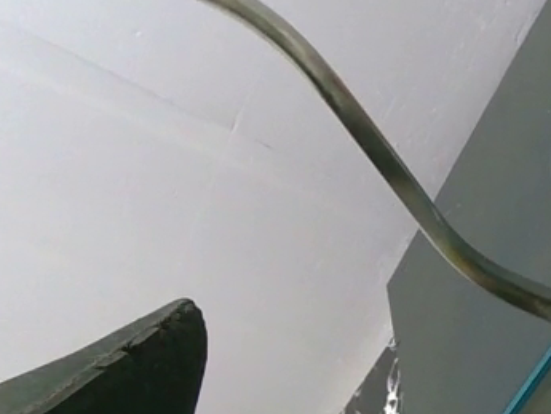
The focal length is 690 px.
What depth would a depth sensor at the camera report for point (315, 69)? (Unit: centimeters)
about 23.5 cm
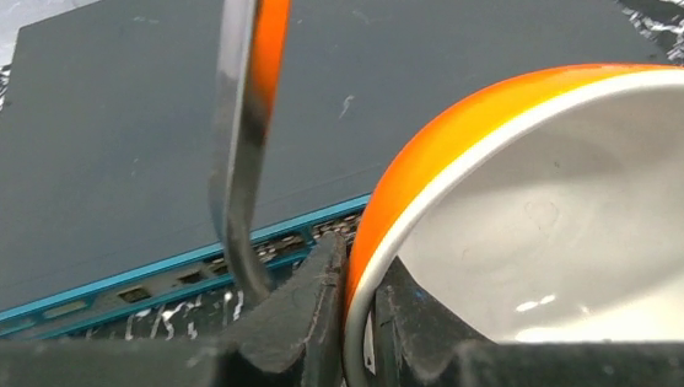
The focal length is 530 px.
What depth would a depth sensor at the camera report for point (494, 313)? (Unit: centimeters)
about 16.8 cm
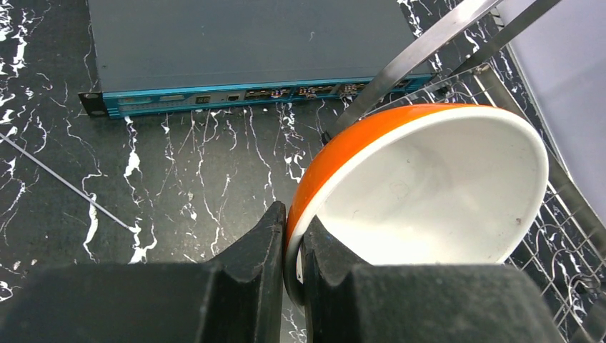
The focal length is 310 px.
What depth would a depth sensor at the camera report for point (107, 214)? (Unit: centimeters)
about 29.9 cm
